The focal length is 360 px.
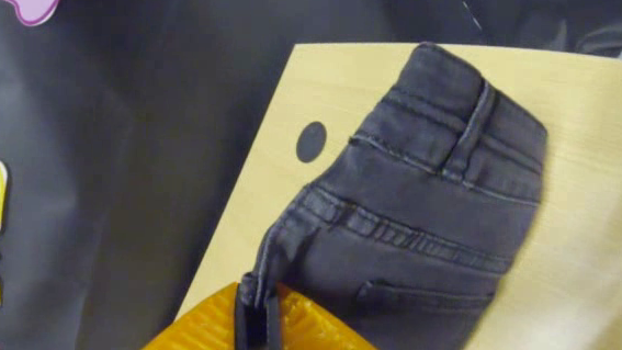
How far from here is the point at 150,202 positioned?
1.731 ft

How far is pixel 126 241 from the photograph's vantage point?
20.61 inches

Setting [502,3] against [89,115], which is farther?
[502,3]

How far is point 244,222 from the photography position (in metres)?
0.538

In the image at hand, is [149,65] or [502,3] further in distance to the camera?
[502,3]

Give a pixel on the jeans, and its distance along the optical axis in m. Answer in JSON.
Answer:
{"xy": [428, 196], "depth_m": 0.162}

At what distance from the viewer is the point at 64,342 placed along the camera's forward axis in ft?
1.646

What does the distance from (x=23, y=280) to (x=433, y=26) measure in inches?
40.06

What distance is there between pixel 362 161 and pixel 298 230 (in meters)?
0.045

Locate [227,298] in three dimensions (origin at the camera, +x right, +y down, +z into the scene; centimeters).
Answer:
(-2.9, 5.4, 12.3)

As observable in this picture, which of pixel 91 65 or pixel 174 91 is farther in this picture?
pixel 174 91

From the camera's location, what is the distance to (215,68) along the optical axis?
0.520m

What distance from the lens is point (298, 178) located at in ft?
1.496

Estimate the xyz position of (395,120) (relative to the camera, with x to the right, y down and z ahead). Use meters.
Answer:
(0.040, -0.028, 0.158)

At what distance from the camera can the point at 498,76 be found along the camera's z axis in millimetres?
252

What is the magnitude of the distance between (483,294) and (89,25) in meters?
0.570

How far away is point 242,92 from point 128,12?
23.9 cm

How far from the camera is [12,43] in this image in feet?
1.077
